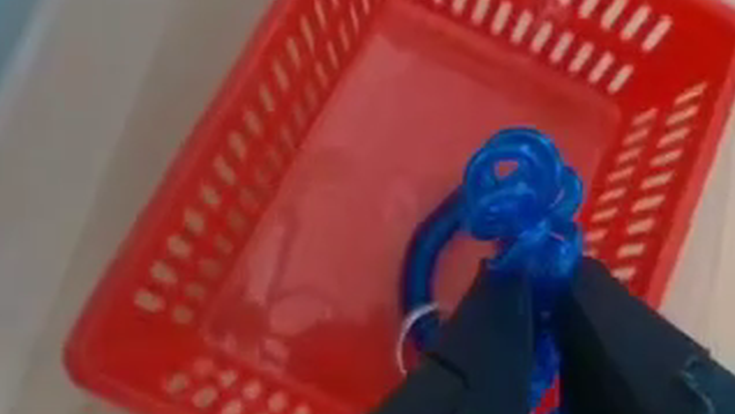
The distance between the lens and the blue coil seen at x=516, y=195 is 4in.
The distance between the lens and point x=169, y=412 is 6in.
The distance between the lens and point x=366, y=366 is 9in.
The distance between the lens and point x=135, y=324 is 7in.
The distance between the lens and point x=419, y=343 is 8in.
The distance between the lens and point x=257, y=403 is 8in.
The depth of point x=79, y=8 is 9in.
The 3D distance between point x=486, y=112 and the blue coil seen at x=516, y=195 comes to 5in.
